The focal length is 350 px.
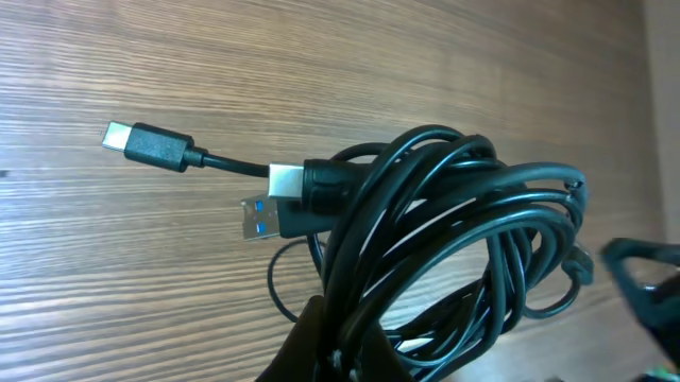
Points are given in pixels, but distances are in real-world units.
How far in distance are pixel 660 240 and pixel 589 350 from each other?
31.5 centimetres

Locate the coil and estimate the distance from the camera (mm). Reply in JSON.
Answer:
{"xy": [457, 233], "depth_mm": 76}

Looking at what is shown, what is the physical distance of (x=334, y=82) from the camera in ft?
1.108

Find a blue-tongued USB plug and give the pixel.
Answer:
(266,216)

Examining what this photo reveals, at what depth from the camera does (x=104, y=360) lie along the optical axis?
0.237m

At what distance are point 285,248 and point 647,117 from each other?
774 millimetres

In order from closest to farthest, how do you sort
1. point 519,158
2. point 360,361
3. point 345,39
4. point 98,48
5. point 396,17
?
1. point 360,361
2. point 98,48
3. point 345,39
4. point 396,17
5. point 519,158

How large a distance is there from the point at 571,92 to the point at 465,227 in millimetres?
600

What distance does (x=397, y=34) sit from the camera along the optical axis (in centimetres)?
38.0

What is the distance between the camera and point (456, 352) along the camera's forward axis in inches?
4.61

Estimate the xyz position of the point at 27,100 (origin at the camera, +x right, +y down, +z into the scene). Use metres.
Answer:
(-0.208, -0.061, 0.226)

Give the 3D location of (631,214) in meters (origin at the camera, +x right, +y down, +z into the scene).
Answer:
(0.526, 0.042, 0.616)

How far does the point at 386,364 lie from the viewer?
0.059 meters

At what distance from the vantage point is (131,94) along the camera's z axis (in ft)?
0.836

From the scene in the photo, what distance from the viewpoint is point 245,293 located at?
0.285 m

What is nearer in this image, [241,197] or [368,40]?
[241,197]

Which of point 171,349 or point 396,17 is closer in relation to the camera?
point 171,349

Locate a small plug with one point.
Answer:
[149, 143]

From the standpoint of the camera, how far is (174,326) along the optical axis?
0.259m
